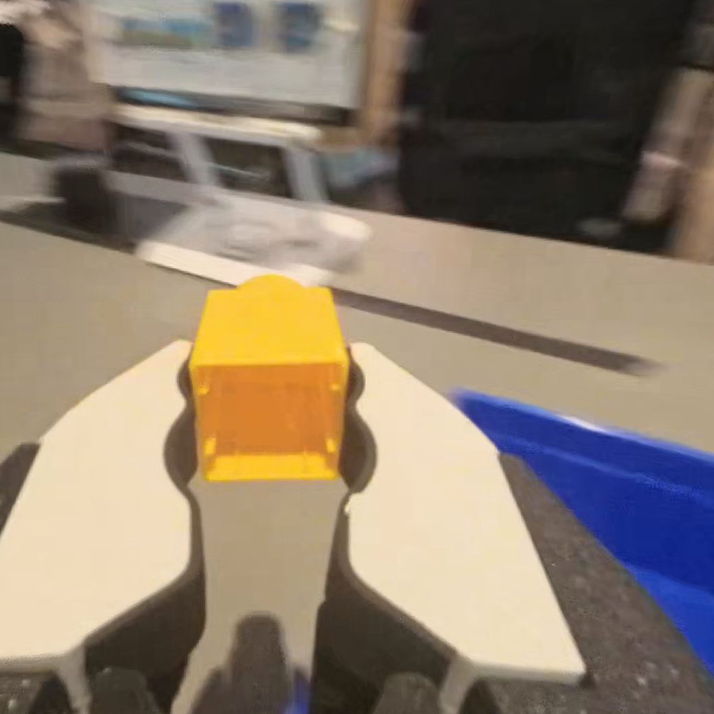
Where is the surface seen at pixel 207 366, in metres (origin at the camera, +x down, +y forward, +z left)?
(0.002, 0.103, 0.029)

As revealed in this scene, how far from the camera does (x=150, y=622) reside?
62mm

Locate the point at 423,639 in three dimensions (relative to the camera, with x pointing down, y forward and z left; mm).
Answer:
(33, 65, -7)

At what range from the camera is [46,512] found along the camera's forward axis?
0.07 meters

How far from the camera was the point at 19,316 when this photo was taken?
0.57 meters

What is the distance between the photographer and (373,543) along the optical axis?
0.08 meters

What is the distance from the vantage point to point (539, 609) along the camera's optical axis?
71 mm

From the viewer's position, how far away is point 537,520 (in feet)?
0.28

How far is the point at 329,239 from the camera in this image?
65.7 centimetres

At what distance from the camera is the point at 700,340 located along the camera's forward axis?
52.4 cm

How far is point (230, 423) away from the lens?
0.11m
